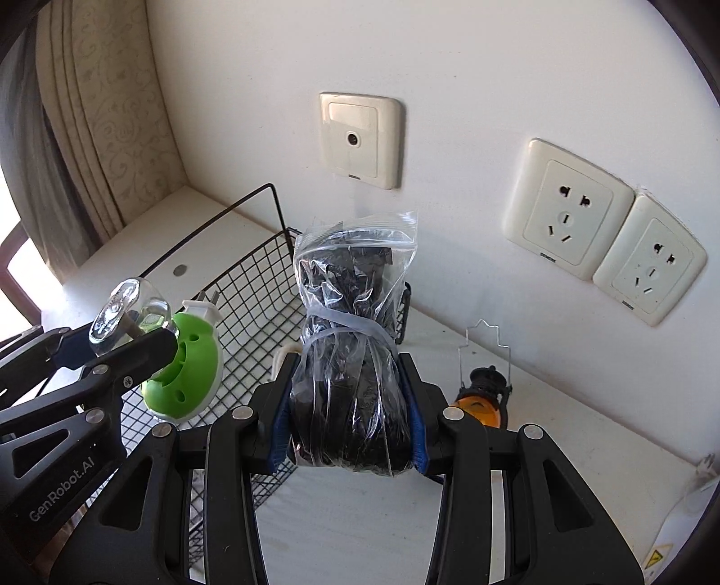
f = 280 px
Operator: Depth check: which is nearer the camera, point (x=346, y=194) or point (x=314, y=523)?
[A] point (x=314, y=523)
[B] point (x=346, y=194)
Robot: [A]
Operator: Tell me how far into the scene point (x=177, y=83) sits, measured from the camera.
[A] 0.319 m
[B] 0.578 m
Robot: [A]
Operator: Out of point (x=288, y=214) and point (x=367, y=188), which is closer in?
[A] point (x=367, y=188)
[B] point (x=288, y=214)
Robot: [A]
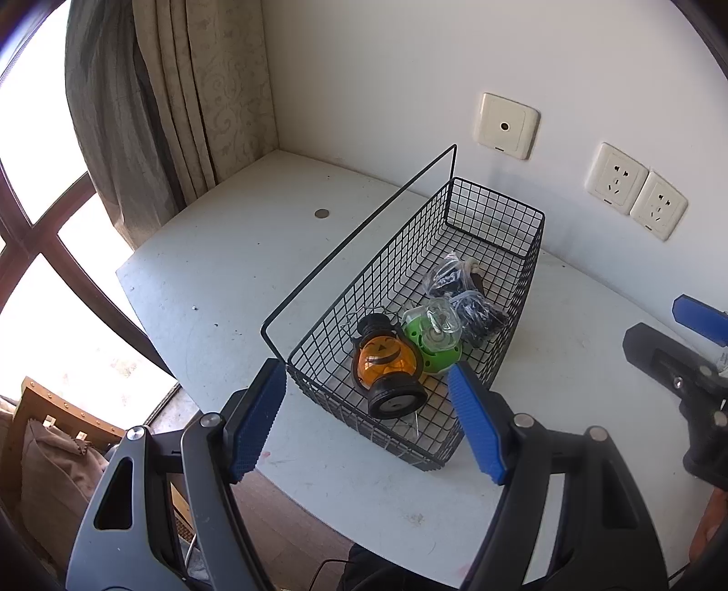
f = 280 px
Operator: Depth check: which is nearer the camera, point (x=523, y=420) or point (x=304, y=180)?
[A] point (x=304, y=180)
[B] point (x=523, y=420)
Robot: [B]
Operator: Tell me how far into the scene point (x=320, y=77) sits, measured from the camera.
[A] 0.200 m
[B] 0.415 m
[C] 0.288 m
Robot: [B]
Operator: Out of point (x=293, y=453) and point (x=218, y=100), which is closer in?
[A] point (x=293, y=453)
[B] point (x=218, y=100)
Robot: [A]
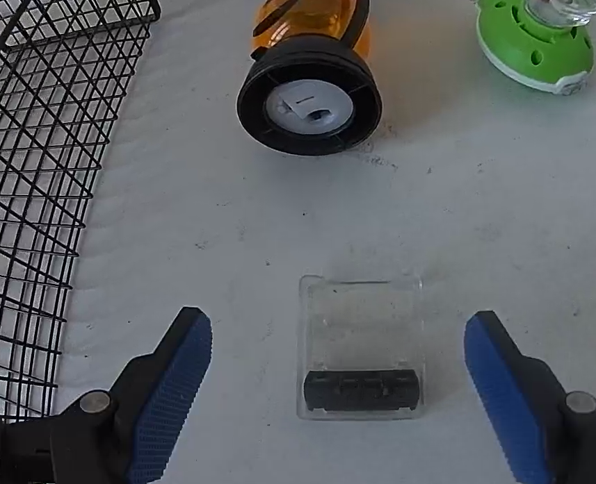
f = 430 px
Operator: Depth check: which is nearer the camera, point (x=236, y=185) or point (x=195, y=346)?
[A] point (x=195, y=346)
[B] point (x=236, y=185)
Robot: [A]
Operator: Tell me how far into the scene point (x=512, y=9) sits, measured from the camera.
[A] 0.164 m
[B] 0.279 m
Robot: [A]
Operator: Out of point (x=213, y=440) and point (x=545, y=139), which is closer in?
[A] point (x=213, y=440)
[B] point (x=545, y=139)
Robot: [A]
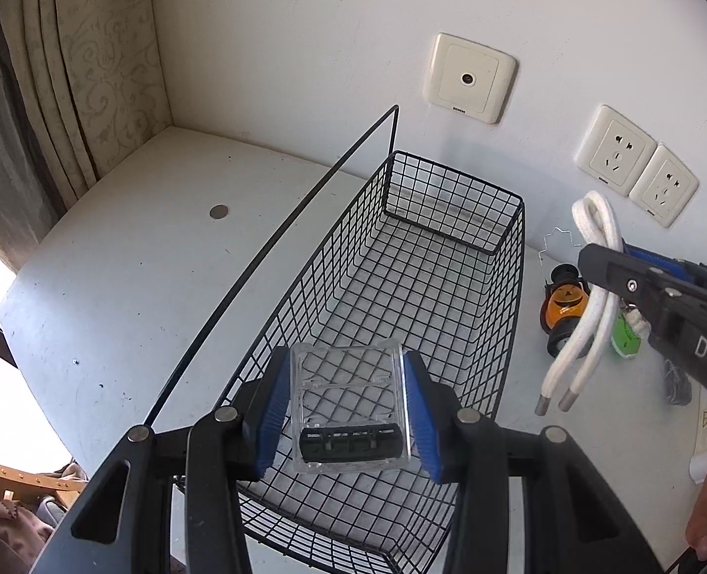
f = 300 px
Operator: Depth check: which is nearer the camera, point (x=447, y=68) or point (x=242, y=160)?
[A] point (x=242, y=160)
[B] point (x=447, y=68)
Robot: [B]
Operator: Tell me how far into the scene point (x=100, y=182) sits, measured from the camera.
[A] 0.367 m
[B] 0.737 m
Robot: [A]
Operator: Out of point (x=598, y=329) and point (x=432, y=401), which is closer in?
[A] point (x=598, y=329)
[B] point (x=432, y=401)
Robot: [B]
